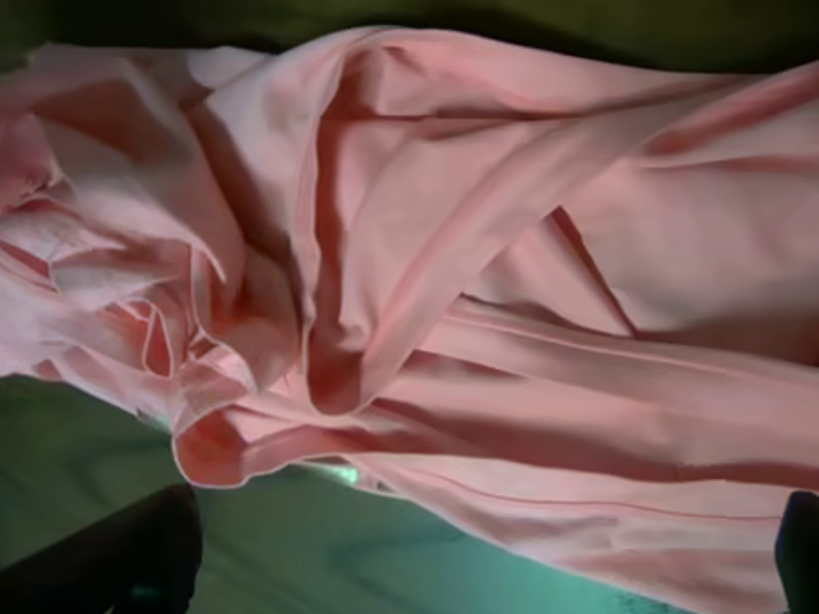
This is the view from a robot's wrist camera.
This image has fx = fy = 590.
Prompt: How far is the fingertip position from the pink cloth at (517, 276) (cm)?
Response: 12.2 centimetres

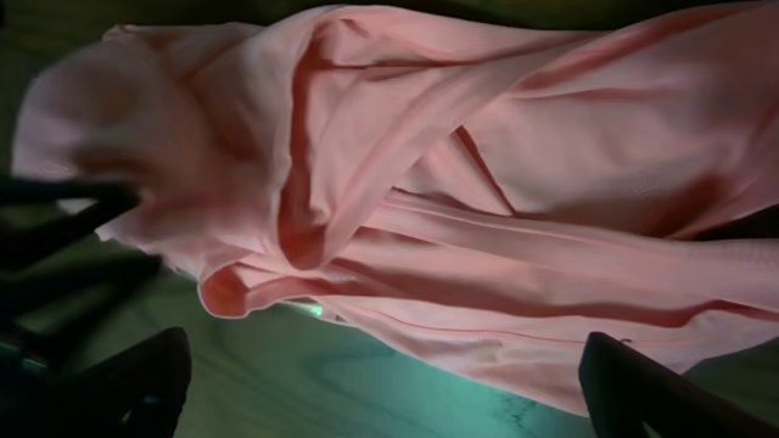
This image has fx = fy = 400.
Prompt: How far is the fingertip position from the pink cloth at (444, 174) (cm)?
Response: 12.1 centimetres

